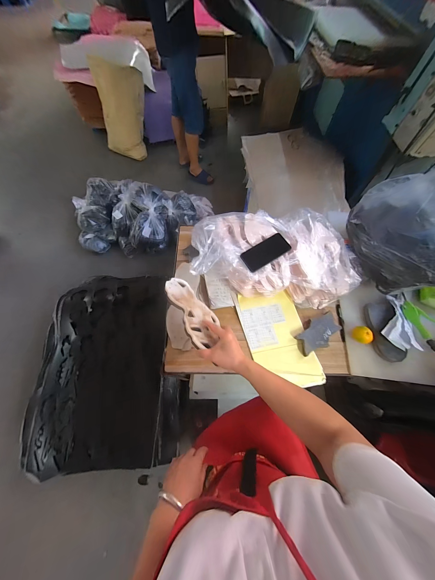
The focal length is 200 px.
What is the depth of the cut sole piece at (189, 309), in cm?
55.5
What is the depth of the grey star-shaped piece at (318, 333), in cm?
68.7
